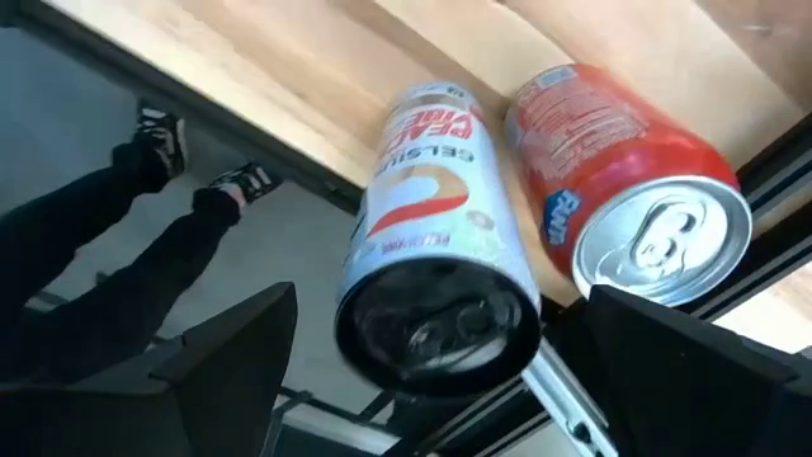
Seen from behind a backlit sign showing this photo, does the red can at [623, 191] appear to the right or left of the white can at [437, 254]?
Options: left | right
left
A hand sweeping in sideways from the right side of the frame would come level with which one first, the red can at [623, 191] or the white can at [437, 254]?
Options: the red can | the white can
the red can
